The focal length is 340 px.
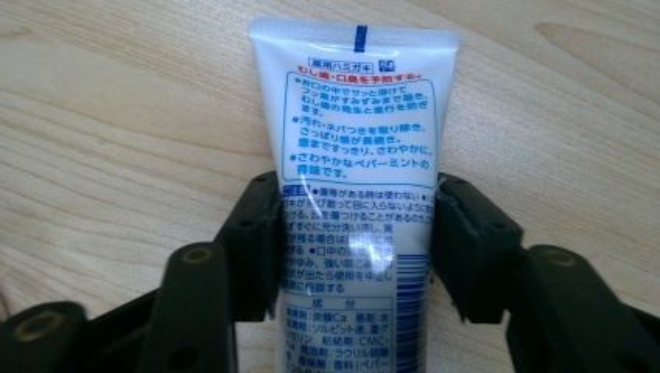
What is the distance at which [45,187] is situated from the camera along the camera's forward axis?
0.110 m

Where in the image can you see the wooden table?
(109, 117)

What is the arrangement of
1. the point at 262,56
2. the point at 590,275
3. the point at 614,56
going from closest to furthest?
the point at 590,275 < the point at 262,56 < the point at 614,56

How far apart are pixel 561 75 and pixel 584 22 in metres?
0.019

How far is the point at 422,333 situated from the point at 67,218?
0.114 meters

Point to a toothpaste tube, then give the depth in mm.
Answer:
(354, 156), 78 mm

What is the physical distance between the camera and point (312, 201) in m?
0.076

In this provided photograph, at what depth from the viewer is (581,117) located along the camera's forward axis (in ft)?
0.360

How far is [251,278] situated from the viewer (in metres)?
0.070

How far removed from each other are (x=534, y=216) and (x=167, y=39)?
0.437 ft

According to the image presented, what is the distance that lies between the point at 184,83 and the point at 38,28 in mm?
51

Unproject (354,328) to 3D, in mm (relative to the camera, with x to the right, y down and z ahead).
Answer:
(5, 30, 71)

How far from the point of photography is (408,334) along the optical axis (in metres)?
0.073

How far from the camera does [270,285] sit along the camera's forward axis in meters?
0.072

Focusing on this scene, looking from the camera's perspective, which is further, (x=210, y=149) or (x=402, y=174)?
(x=210, y=149)

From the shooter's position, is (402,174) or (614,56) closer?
(402,174)

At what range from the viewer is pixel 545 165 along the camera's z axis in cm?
11.0

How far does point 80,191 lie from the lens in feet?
0.361

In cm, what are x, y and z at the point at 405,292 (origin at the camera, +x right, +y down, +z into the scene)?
(1.7, 2.3, 7.4)
